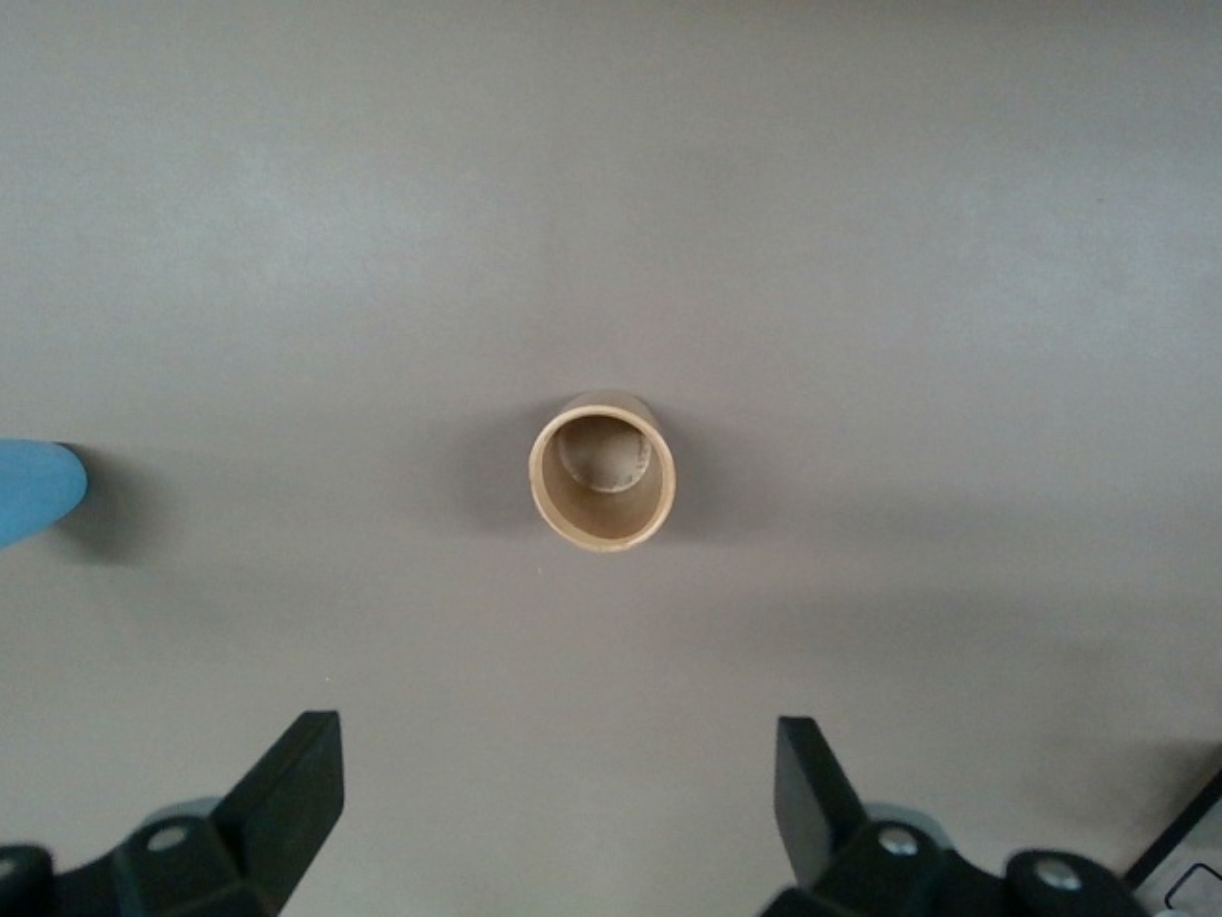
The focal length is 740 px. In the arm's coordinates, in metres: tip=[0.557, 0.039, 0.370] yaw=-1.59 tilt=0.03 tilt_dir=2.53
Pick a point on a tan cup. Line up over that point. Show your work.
Tan cup: pixel (600, 459)
Spot straight below the gripper: (605, 471)
Offset right in the picture: about -0.003 m
Offset up in the picture: about 0.009 m
Picture right, in the arm's axes = (cos(yaw), sin(yaw)) = (cos(-1.59), sin(-1.59)) = (-0.019, -1.000)
Picture up, in the arm's axes = (-sin(yaw), cos(yaw)) = (1.000, -0.019)
Move = offset right * picture right + offset up * picture up = -0.003 * (-0.019, -1.000) + 0.009 * (1.000, -0.019) = (0.009, 0.003) m
Target = tip + move = (0.557, 0.039) + (0.009, 0.003) = (0.566, 0.042) m
Length of the move = sqrt(0.009^2 + 0.003^2) = 0.009 m
Lined up already (within 0.02 m)? 0.009 < 0.02, so yes
